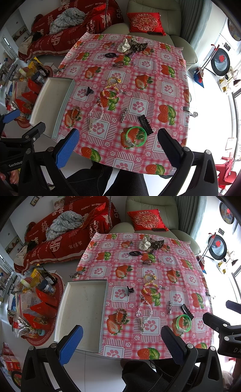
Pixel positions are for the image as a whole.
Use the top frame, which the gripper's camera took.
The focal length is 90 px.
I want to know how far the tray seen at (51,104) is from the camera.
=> roughly 38.0 cm
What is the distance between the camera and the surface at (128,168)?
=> roughly 27.4 cm
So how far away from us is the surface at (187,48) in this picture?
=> roughly 59.0 cm
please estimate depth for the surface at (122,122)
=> roughly 34.2 cm
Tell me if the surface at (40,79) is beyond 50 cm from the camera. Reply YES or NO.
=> YES
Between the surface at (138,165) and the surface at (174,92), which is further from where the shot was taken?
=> the surface at (174,92)
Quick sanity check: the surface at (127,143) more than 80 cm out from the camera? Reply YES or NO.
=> NO
